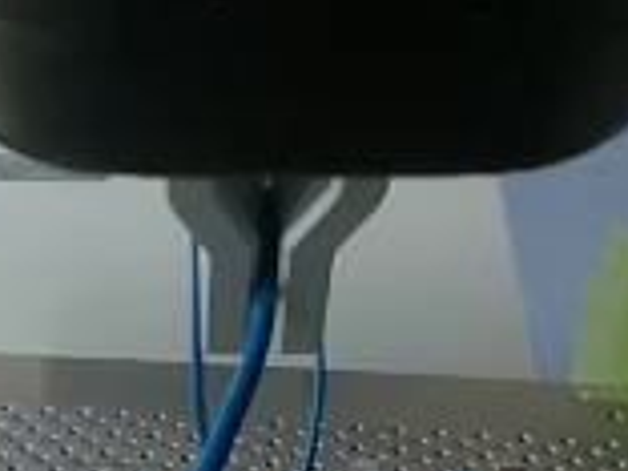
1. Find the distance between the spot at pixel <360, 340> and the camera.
115.4 cm.
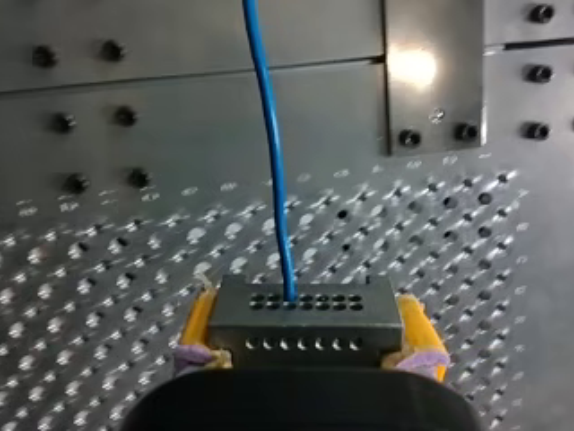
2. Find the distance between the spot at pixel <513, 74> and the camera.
28.1 cm.
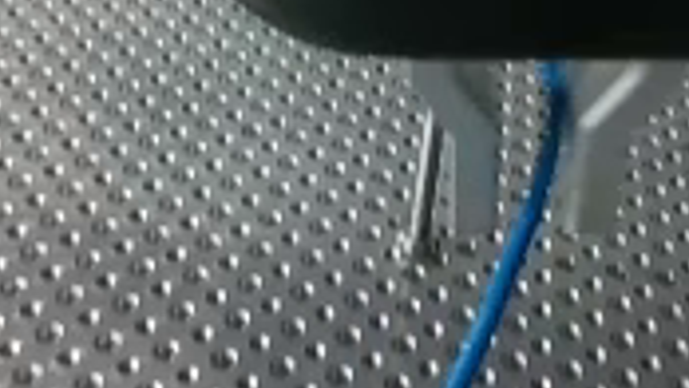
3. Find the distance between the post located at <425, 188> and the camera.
45.7 cm.
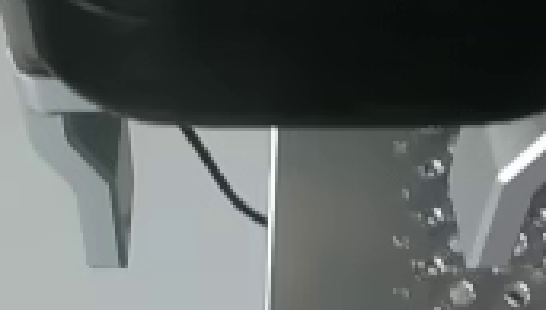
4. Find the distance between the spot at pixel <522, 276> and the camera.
36.9 cm.
